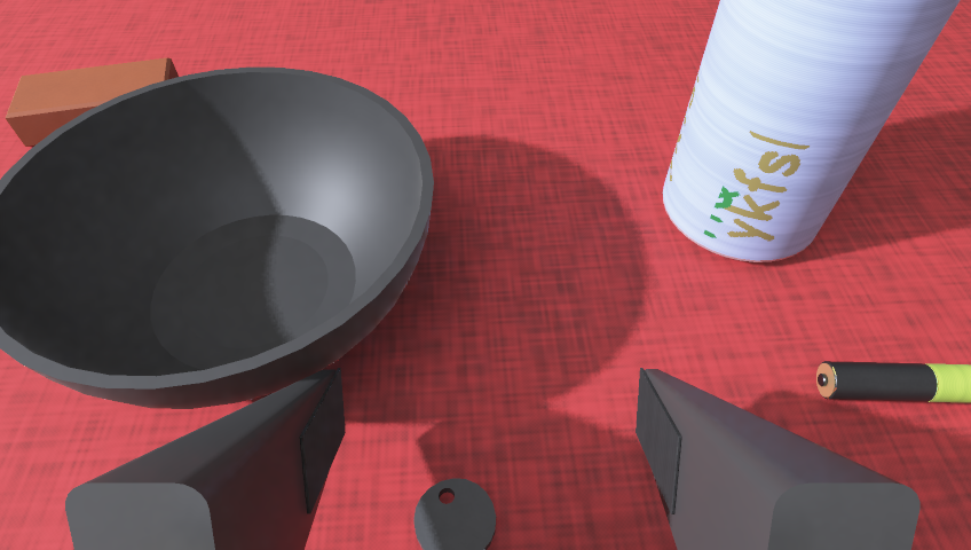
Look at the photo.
[INFO] up-down alignment to the bowl near (210,236), tool frame (mm; positive means up): +26
[INFO] wrist frame vert delta from the gripper's centerline to the can near (789,116) (mm; use signs: + is up): +66
[INFO] estimated depth of the block near (76,94) (mm): 239
[INFO] gripper advance to level with the bowl near (210,236) (mm): 65
[INFO] tool tip to the can near (789,116) along axis (mm): 29
[INFO] jaw tip to the battery near (894,382) distance (mm): 111
[INFO] the block near (76,94) vertical displacement from gripper boresight, wrist camera (mm; use signs: + is up): +72
